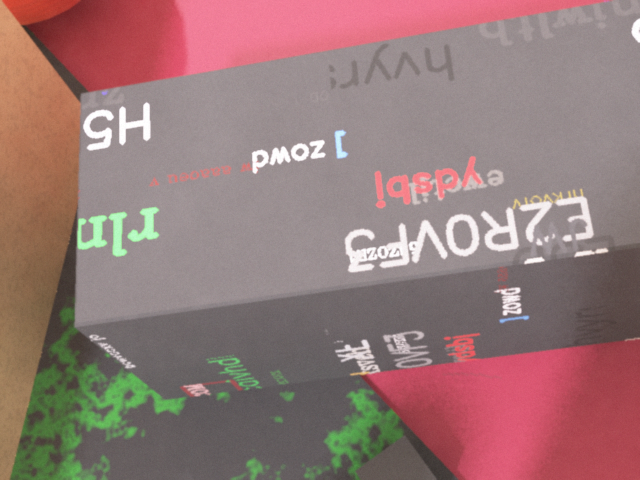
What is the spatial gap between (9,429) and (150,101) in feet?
0.388

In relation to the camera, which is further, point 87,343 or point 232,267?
point 87,343

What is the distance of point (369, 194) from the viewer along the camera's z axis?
0.261 metres

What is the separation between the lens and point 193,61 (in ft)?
1.257

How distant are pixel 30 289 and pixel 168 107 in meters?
0.090

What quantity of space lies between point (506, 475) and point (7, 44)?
198 millimetres

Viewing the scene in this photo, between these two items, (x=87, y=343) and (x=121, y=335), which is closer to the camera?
(x=121, y=335)

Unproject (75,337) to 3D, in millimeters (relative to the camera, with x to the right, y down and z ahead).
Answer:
(-82, 33, 344)

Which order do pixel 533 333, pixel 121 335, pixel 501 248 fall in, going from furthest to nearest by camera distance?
pixel 533 333, pixel 121 335, pixel 501 248

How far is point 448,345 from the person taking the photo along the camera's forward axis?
299 mm

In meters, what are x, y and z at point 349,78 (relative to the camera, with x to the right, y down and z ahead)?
(0.008, -0.043, 0.277)

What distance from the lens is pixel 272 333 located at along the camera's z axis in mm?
279

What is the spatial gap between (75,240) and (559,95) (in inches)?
7.05

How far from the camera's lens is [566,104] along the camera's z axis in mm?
261

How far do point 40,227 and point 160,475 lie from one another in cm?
9.0

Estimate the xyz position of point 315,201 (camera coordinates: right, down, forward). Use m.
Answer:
(-0.001, -0.010, 0.264)

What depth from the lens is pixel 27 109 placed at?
12.88 inches

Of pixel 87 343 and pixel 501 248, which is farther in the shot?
pixel 87 343

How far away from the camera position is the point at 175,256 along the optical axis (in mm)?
265

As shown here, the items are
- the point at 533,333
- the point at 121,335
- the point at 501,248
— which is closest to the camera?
the point at 501,248

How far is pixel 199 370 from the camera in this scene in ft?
0.994

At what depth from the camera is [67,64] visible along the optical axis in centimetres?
39.4

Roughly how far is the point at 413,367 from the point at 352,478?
38 millimetres
